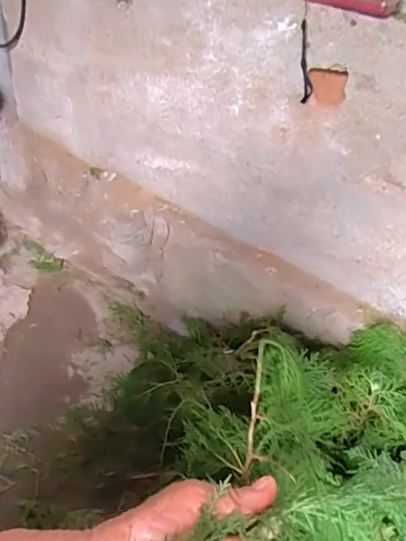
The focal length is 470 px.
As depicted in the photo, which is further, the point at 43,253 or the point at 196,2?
the point at 43,253

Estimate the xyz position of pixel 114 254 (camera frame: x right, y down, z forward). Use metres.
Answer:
(-0.207, -0.038, 1.112)

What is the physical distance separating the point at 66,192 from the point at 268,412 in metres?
0.91

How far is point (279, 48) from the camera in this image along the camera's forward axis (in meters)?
0.70

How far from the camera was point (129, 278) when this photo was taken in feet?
3.64

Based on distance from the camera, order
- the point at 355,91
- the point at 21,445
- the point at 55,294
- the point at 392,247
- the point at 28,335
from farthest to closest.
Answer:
the point at 55,294
the point at 28,335
the point at 21,445
the point at 392,247
the point at 355,91

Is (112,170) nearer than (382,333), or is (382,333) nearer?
(382,333)

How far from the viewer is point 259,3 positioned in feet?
2.20

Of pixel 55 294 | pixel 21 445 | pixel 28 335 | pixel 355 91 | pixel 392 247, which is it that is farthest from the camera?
pixel 55 294

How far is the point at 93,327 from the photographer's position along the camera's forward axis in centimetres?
104.7

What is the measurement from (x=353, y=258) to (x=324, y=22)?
1.178 ft

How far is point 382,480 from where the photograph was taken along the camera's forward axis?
0.56m

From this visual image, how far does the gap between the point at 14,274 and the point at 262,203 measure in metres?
0.65

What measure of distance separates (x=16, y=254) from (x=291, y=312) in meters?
0.73

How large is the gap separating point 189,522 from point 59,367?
2.406ft

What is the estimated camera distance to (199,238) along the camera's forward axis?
95.2cm

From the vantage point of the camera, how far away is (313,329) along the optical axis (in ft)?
2.80

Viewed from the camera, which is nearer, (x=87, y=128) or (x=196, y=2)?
(x=196, y=2)

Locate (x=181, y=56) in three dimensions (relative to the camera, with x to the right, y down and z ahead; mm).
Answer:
(-37, -360, 789)

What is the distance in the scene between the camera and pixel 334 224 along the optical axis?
782 mm

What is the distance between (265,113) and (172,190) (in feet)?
0.90

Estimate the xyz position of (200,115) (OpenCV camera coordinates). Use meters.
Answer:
(-0.005, -0.280, 0.853)

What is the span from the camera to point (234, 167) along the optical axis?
861mm
